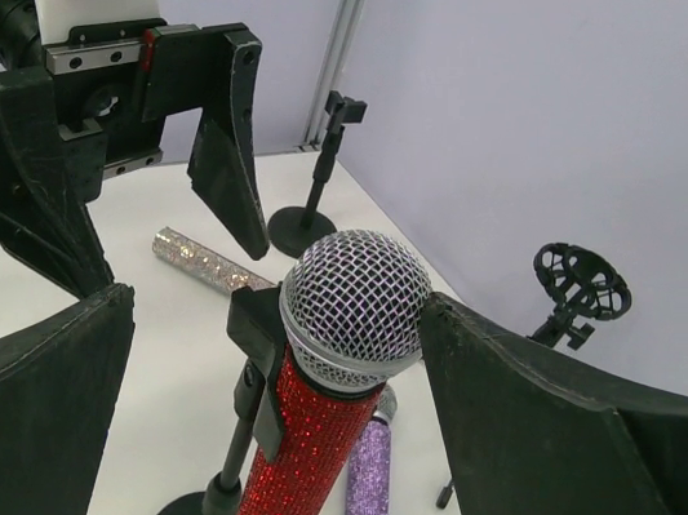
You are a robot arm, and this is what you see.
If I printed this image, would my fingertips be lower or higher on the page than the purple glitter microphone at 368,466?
Higher

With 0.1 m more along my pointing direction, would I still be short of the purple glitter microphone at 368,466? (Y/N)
N

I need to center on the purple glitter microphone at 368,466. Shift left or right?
Right

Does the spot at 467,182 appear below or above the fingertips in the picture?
Above

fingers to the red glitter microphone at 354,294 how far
Around 2.4 cm

